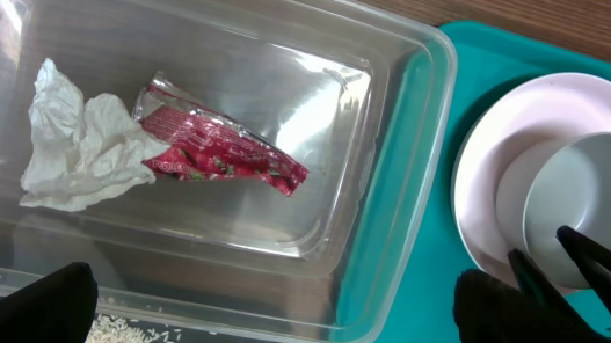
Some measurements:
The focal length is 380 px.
Say the depth of the white tissue. Answer in inches. Round it. Return JSON. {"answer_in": 9}
Say whether the arm needs to shift left or right to align with the white tissue. Return JSON. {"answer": "left"}
What's nearer the fingertips, the round plate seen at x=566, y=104 or the red wrapper? Return JSON. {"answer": "red wrapper"}
